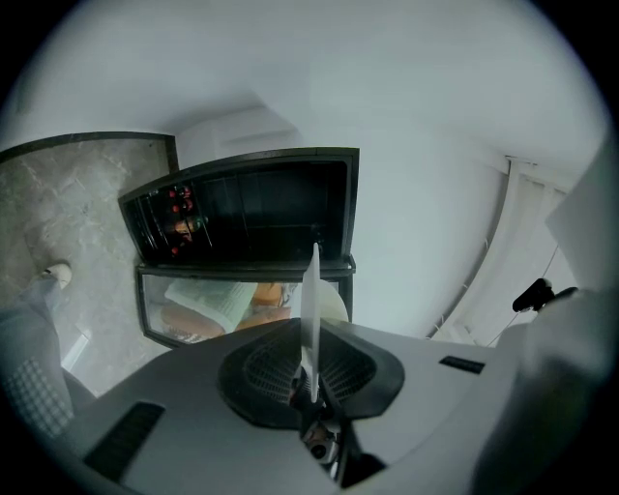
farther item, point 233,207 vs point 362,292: point 362,292
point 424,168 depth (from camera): 70.0cm
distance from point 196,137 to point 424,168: 135.0cm
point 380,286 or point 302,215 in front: point 302,215
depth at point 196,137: 57.5cm
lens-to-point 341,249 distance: 46.3cm
